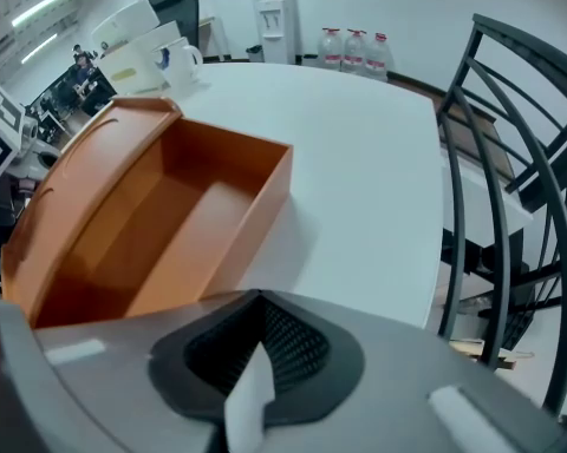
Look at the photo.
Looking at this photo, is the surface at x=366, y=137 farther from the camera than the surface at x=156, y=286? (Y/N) Y
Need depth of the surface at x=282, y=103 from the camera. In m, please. 0.213
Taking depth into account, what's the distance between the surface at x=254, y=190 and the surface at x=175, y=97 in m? 0.304
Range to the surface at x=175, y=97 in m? 0.257
